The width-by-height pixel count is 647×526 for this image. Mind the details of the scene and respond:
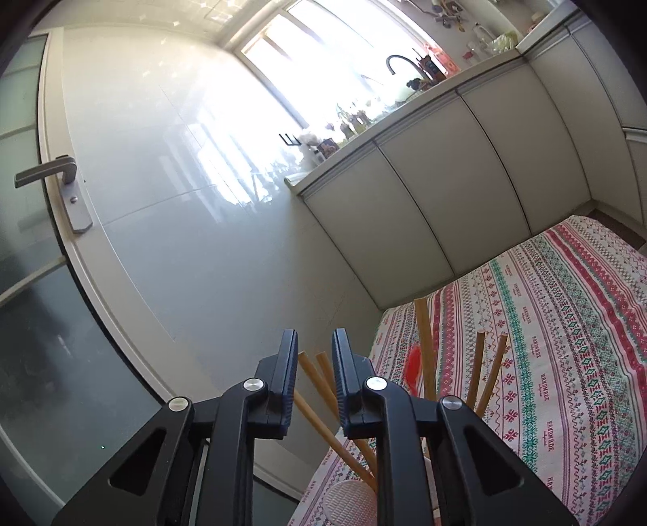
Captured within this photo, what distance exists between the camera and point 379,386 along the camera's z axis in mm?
76

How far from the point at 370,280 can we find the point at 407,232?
0.931 ft

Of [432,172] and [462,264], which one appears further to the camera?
[462,264]

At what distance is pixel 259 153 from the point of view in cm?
96.3

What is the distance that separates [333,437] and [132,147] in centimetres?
78.1

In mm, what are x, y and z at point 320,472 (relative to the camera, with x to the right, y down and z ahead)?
(7, 296, 283)

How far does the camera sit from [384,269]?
1060 mm

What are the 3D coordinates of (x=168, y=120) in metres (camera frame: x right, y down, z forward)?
(-0.511, -0.527, 0.624)

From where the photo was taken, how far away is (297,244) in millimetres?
893

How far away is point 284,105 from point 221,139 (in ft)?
3.112

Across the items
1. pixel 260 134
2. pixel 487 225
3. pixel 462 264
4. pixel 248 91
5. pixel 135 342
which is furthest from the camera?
pixel 248 91

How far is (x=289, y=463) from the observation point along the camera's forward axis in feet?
1.169

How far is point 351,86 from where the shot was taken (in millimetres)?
1258

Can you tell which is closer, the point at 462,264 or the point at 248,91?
the point at 462,264

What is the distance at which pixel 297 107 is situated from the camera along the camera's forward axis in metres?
1.456

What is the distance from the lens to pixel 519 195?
0.679 metres

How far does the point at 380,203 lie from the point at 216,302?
0.709m

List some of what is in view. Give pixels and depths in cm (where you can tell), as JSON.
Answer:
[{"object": "tap", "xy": [387, 62]}, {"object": "glossy white wall", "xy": [182, 182], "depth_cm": 59.7}, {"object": "lever handle", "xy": [48, 172]}]
